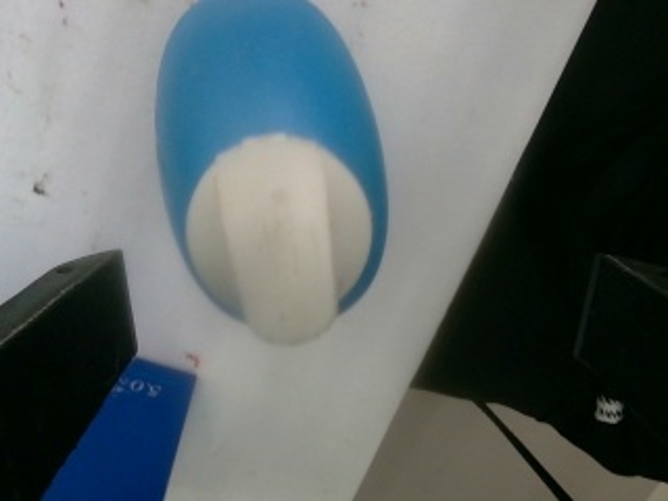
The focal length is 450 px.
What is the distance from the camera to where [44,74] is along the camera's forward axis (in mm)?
229

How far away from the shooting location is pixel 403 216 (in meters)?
0.279

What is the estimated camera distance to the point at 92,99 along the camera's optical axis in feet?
0.773

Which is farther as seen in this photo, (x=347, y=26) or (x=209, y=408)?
(x=209, y=408)

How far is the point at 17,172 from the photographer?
24.1cm

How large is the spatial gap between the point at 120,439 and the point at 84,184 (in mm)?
139

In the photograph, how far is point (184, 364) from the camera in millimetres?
289

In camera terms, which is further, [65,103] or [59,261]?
[59,261]

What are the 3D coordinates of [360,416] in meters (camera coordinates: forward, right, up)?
(0.318, 0.018, -0.116)

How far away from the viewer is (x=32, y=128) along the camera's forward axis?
0.774ft

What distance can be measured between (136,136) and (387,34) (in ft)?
0.485

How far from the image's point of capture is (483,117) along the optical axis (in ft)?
0.877

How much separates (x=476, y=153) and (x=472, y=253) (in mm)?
63

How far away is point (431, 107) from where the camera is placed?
261 mm

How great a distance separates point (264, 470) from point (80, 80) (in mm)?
277

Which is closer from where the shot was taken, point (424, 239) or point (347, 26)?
point (347, 26)

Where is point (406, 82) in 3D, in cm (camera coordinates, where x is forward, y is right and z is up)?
(25.5, 4.0, 9.4)

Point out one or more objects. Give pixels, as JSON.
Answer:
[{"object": "white cap", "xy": [274, 241]}, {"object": "bottle", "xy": [270, 94]}]
